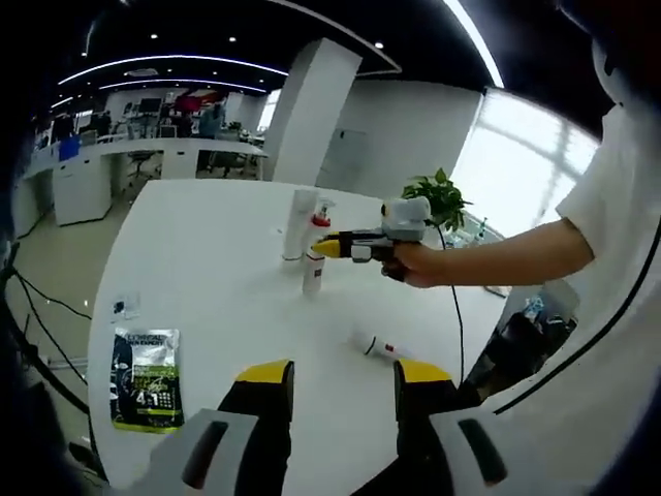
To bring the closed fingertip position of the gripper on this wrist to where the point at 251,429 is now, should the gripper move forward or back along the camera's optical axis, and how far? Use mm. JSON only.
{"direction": "back", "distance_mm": 74}

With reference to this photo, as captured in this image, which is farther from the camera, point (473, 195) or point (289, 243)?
point (473, 195)

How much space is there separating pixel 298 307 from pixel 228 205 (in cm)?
50.2

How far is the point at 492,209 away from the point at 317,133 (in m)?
2.320

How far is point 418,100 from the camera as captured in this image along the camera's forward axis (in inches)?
89.74

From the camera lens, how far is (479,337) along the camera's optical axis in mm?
483

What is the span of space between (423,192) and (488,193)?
155.4cm

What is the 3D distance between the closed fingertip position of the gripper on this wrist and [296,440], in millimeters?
177

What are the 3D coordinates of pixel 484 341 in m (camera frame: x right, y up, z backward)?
(0.397, -0.219, -0.476)

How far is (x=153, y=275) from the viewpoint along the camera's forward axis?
0.302m

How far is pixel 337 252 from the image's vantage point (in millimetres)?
345

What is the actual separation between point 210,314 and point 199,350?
72 mm

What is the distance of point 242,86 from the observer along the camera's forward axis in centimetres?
403.5

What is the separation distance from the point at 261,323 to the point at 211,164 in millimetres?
3326

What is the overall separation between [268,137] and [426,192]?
2.553 meters

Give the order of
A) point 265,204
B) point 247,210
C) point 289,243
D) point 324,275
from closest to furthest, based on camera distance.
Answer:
point 289,243
point 324,275
point 247,210
point 265,204

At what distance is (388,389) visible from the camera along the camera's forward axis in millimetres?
293

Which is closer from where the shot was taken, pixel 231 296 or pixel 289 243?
pixel 231 296

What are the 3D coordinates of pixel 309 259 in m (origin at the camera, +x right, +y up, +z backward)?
(-0.057, 0.004, -0.402)

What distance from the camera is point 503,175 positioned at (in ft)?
5.800

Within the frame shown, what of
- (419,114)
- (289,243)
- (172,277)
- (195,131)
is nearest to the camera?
(172,277)

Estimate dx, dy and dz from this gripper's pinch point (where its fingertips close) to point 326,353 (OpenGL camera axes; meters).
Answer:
(-0.019, -0.093, -0.196)

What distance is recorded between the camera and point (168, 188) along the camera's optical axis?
24.88 inches

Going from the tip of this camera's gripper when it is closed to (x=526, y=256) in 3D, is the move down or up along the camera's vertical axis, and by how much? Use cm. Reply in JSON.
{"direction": "up", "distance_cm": 5.8}

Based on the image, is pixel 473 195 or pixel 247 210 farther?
pixel 473 195

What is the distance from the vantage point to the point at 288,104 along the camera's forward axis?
2.174m

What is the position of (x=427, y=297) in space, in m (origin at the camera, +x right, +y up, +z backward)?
(0.244, -0.099, -0.576)
